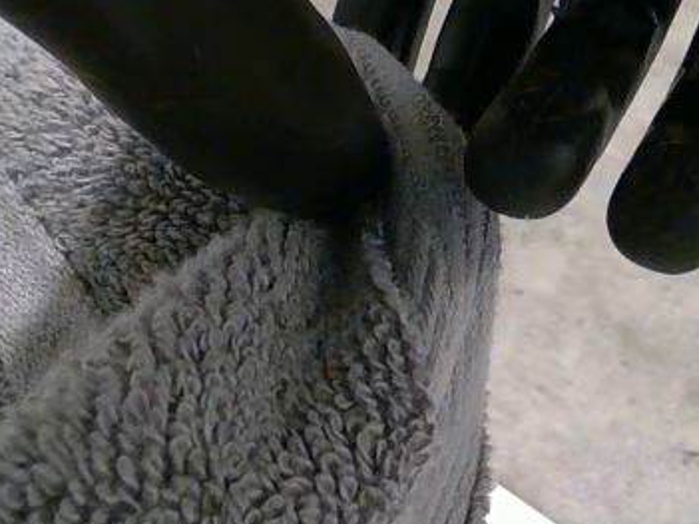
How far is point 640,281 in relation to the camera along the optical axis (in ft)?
1.87

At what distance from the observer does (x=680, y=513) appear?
572 millimetres

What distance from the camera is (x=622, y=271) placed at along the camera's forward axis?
57.6 cm

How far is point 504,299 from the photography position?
61.0cm

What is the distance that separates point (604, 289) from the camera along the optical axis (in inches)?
22.91

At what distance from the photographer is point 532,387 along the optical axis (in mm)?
608

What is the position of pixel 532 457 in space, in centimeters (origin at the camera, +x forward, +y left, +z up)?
(61.2, -14.6, -15.6)

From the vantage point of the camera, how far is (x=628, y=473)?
1.918 feet

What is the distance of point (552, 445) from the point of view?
60.5 cm

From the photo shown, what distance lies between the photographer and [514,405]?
615 millimetres
